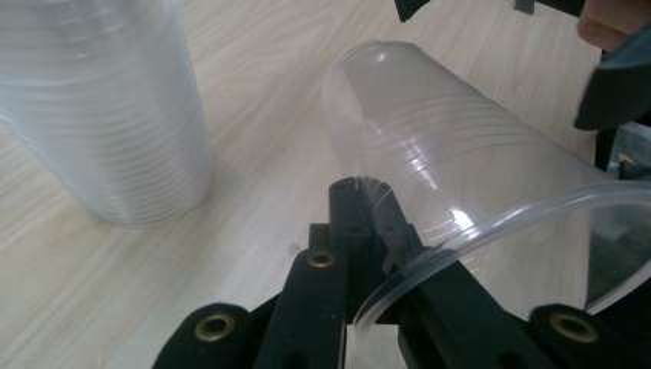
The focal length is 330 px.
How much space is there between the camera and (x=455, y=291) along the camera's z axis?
62 millimetres

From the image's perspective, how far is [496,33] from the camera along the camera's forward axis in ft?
1.067

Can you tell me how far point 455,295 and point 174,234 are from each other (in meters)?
0.147

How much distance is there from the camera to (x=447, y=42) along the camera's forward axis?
0.303 m

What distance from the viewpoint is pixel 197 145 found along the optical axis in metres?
0.155

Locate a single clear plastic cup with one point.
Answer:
(461, 162)

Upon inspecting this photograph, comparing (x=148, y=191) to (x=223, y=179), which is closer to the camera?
(x=148, y=191)

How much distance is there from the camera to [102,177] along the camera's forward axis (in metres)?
0.135

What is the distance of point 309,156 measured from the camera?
20.8 centimetres

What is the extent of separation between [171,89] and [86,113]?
3.0 cm

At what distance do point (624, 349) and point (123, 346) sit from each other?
163 millimetres

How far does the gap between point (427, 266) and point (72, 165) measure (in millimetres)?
134

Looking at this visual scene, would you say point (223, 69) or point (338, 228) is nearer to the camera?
point (338, 228)

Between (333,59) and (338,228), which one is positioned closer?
(338,228)

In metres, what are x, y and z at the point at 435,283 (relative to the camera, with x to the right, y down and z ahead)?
(0.022, 0.019, 0.064)

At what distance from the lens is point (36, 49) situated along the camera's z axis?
0.287 ft

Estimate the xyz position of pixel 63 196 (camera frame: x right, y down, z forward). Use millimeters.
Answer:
(-135, 6, 171)

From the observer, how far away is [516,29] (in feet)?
1.099
